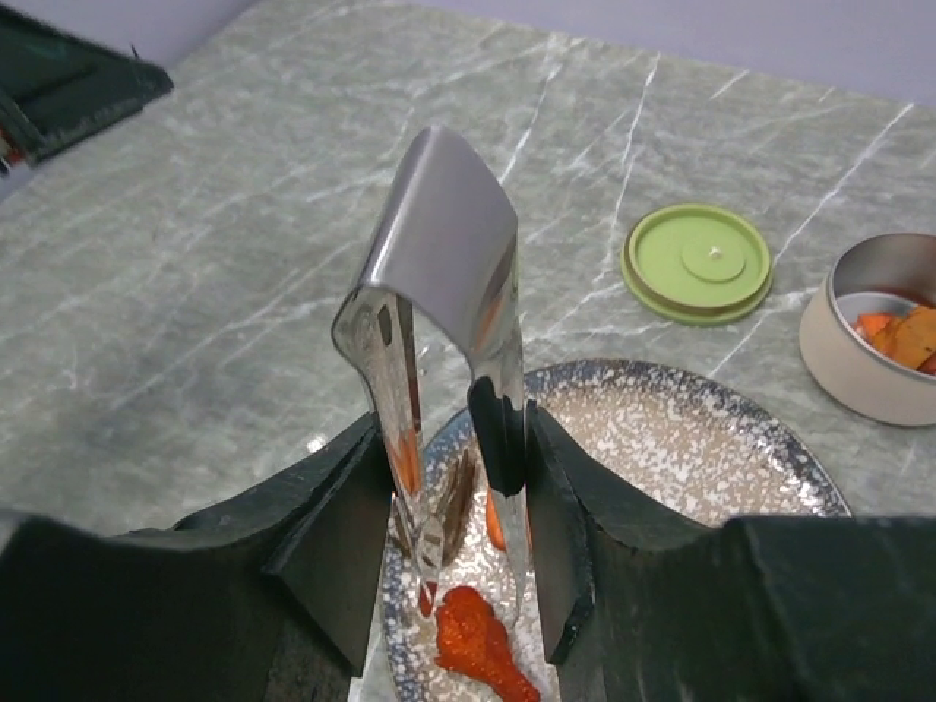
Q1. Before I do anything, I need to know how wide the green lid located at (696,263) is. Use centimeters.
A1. roughly 10.9 centimeters

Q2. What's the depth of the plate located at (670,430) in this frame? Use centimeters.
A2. roughly 37.6 centimeters

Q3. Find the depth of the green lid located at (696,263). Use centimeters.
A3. roughly 44.1 centimeters

